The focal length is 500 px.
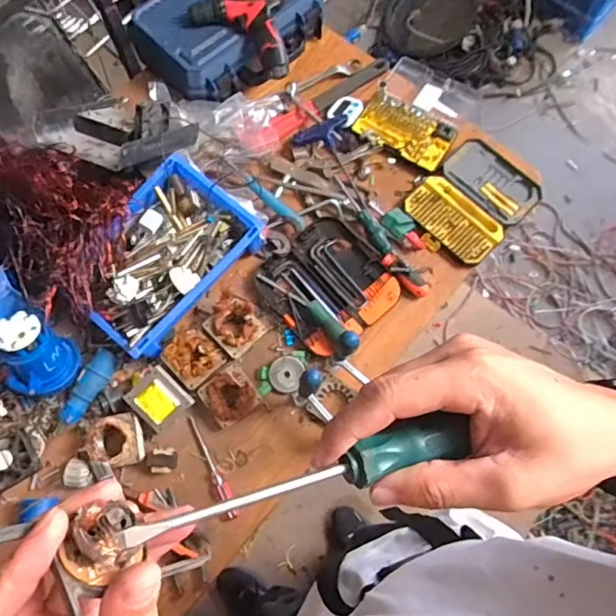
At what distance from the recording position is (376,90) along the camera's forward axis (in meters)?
1.038

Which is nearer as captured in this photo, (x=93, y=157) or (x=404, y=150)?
(x=93, y=157)

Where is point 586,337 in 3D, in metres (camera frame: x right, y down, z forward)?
(0.965, 0.104, 1.753)

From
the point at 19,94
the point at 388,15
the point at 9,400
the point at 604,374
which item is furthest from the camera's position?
the point at 388,15

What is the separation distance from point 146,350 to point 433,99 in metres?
0.777

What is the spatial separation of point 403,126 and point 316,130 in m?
0.181

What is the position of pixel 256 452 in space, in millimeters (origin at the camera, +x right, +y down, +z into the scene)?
(-87, 244, 851)

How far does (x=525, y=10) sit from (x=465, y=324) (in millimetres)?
1392

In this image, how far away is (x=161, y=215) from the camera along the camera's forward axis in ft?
2.856

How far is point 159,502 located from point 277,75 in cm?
79.2

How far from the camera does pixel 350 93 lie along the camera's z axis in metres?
1.068

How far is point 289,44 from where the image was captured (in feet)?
3.435

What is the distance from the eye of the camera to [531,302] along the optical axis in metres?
1.794

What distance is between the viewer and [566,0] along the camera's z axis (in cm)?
207.6

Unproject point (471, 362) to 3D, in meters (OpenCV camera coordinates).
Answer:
(0.069, 0.023, 0.212)

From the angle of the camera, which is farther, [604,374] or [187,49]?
[604,374]

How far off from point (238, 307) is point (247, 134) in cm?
38.3

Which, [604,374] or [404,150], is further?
[604,374]

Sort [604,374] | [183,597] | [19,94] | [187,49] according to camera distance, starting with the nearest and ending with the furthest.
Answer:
[183,597] → [187,49] → [19,94] → [604,374]

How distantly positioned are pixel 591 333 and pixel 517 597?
1.616 m

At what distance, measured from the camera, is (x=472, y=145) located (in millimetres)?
1024

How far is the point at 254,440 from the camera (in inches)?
33.65

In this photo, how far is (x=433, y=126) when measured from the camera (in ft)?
3.373
